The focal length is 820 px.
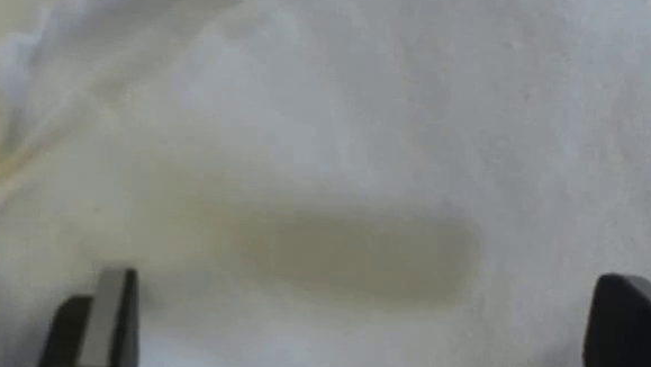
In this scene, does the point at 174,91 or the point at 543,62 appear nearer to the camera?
the point at 174,91

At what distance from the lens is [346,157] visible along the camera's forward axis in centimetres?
17.0

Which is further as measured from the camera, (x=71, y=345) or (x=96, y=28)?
(x=96, y=28)

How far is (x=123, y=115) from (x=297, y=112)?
0.034 metres

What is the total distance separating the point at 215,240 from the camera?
6.53 inches

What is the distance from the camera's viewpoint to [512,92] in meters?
0.179

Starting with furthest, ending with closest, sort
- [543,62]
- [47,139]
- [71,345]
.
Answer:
1. [543,62]
2. [47,139]
3. [71,345]

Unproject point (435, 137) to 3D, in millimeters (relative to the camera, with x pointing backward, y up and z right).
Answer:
(-176, 9, 22)

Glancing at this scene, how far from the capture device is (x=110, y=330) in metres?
0.128

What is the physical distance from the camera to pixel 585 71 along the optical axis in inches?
7.21

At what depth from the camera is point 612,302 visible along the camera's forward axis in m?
0.162

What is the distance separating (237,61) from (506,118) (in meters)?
0.058

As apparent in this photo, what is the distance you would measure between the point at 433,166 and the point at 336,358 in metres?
0.046

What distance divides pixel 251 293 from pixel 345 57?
2.03 inches

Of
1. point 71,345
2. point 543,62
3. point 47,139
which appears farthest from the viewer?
point 543,62

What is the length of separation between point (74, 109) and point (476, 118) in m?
0.082

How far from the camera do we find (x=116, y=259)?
16.0 cm

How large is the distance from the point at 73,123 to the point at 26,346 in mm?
45

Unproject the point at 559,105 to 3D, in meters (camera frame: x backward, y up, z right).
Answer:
(-0.182, 0.016, 0.048)

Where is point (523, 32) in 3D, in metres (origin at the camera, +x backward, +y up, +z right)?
(-0.178, 0.031, 0.040)

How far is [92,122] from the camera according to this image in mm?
154

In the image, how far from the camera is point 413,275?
0.591ft

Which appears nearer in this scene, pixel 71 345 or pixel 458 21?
pixel 71 345
